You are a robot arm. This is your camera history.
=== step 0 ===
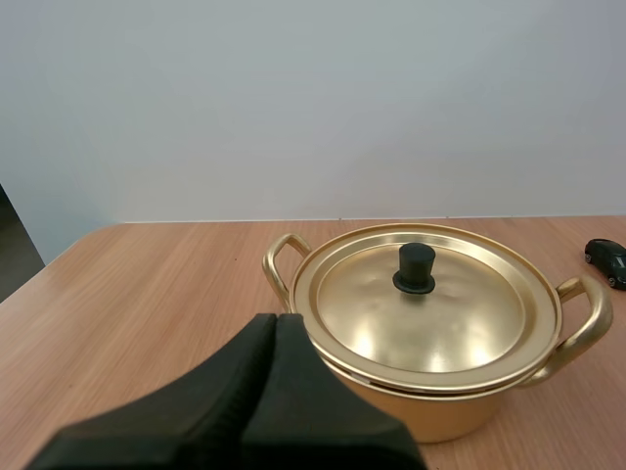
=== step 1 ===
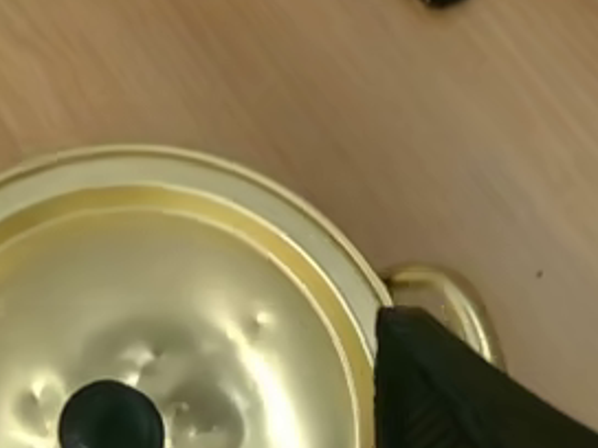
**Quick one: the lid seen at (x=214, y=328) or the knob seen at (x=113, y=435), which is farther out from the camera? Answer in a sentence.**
That would be the lid.

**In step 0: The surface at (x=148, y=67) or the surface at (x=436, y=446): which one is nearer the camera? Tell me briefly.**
Going with the surface at (x=436, y=446).

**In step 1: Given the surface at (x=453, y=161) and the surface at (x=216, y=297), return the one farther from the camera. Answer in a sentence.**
I think the surface at (x=453, y=161).

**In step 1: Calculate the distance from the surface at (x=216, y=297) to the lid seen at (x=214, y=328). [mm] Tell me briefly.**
Somewhere around 9 mm.

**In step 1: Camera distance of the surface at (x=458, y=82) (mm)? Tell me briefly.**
Around 364 mm.

